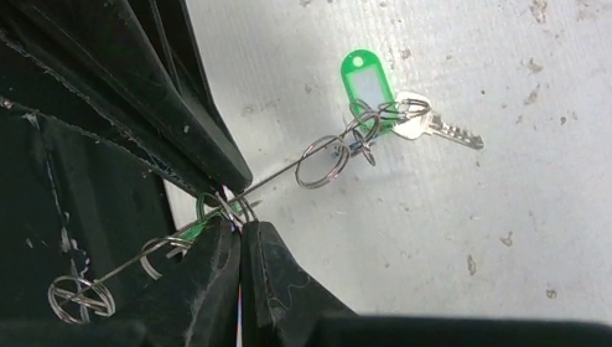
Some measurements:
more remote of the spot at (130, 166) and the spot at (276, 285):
The spot at (130, 166).
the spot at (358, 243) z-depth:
0.309 m.
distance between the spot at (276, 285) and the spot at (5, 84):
0.079 m.
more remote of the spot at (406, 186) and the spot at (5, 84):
The spot at (406, 186).
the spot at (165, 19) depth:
0.160 m.
